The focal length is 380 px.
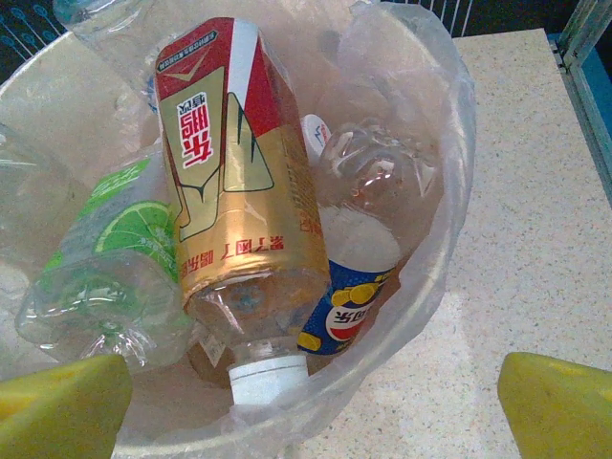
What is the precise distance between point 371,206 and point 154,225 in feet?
0.339

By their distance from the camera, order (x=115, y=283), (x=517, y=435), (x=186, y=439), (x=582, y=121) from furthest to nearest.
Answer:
(x=582, y=121)
(x=115, y=283)
(x=186, y=439)
(x=517, y=435)

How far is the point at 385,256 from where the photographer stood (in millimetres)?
202

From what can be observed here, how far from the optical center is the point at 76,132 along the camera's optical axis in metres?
0.253

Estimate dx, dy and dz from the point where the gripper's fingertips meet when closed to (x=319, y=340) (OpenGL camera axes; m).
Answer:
(0.007, -0.034, -0.145)

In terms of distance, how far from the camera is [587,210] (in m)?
0.443

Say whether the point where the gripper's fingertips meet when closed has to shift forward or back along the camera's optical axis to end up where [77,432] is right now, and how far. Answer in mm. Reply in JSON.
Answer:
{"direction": "back", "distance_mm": 18}

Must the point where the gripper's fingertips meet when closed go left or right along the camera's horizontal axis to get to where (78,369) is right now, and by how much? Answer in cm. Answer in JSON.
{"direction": "left", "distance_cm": 5.1}

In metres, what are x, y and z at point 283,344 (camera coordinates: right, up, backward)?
(-0.010, -0.046, -0.153)

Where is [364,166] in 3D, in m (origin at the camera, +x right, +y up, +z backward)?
(0.027, 0.031, -0.173)

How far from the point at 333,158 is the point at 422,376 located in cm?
30.2

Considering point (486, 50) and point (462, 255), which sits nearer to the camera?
point (462, 255)

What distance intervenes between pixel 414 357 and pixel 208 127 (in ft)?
1.117

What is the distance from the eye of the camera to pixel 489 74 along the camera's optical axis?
0.547 meters

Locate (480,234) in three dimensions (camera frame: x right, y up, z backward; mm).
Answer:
(208, -2, -449)

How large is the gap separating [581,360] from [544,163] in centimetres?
24.3

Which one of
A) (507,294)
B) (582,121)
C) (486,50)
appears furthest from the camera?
(486,50)

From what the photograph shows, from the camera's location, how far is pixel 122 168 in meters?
0.210

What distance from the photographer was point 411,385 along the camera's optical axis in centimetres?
39.0

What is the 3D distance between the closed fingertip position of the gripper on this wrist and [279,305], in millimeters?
58

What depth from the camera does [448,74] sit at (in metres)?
0.166

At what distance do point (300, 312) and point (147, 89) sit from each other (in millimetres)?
208

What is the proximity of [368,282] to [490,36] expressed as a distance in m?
0.553

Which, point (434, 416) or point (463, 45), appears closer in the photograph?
point (434, 416)

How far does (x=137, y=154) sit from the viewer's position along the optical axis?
8.55 inches

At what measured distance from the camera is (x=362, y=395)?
393 millimetres

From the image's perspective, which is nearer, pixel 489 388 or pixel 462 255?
pixel 489 388
